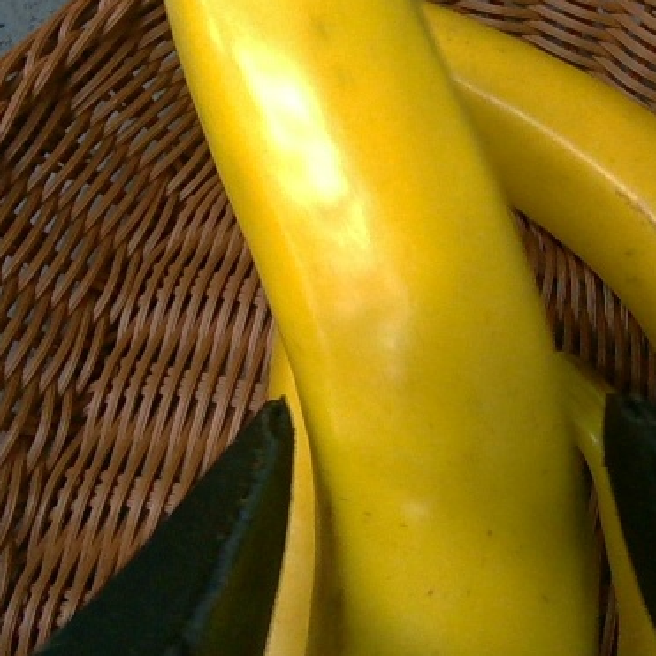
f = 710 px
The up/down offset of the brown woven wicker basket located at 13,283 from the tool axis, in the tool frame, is 3.3 cm down.
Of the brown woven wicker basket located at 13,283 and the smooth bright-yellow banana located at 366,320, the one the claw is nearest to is the smooth bright-yellow banana.
